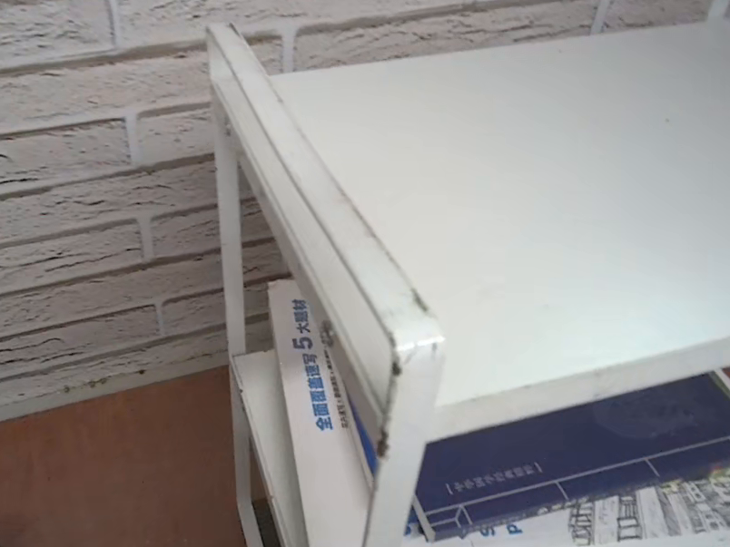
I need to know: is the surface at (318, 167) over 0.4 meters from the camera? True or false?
false
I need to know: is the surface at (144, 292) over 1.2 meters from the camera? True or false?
false
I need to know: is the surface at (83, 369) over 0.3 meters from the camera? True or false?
true
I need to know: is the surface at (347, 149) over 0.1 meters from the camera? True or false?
true
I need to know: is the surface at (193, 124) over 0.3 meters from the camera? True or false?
true
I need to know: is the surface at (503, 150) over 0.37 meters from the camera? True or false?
false
